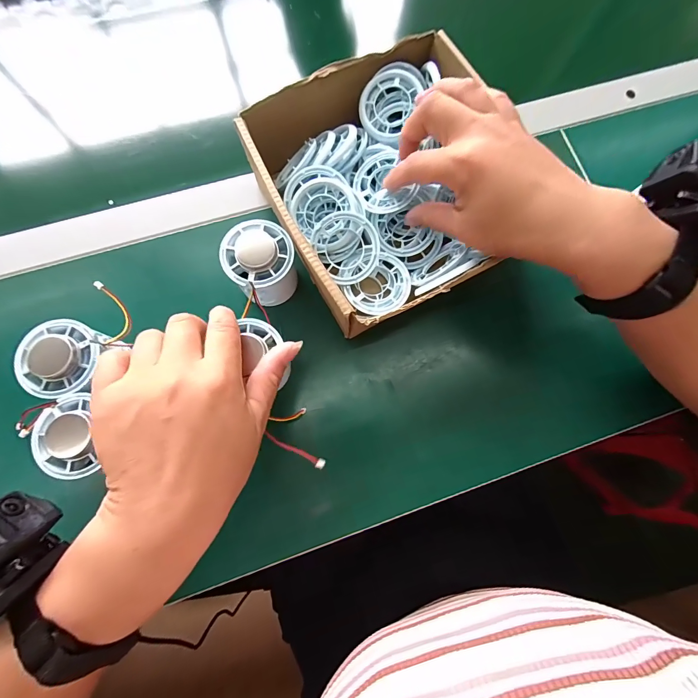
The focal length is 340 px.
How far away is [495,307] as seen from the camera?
321mm

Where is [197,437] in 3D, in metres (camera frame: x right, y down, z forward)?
(-0.079, 0.046, 0.177)

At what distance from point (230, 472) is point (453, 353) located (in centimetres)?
20.7

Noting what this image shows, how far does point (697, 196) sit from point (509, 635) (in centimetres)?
28.2

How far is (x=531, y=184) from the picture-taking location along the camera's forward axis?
200mm

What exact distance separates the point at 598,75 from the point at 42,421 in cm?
109.4

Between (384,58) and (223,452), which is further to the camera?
(384,58)

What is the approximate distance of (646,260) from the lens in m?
0.20

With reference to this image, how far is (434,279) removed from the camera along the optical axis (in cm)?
27.4

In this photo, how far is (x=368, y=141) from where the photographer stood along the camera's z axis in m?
0.30

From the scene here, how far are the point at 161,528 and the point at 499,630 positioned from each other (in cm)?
20.6

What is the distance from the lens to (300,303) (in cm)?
30.3

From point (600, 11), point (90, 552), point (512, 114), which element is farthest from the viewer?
point (600, 11)

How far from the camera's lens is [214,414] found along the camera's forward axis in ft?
0.59

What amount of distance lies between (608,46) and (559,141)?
0.59 m

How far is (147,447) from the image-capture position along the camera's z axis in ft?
0.56

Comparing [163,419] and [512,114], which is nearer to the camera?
[163,419]

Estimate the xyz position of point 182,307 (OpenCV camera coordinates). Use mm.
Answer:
(-328, -83, 665)

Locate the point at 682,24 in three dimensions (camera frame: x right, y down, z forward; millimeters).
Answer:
(577, -562, 583)

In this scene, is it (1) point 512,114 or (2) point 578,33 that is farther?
(2) point 578,33

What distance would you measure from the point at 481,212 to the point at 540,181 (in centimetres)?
3.6

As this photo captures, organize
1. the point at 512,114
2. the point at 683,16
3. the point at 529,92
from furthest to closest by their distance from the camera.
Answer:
the point at 529,92 > the point at 683,16 > the point at 512,114

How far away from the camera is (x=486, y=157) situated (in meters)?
0.20
